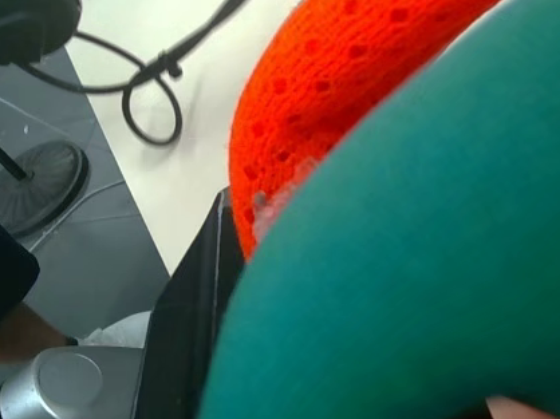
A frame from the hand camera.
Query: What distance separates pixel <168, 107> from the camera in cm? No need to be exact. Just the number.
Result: 41
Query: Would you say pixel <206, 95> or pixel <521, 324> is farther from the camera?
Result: pixel <206, 95>
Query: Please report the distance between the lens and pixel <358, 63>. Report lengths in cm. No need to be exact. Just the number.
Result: 6
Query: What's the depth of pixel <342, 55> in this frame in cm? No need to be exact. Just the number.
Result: 6
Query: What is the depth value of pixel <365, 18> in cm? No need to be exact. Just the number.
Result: 6
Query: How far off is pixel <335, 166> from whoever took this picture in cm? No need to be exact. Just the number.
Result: 6
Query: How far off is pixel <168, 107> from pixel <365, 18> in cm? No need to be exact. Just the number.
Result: 37
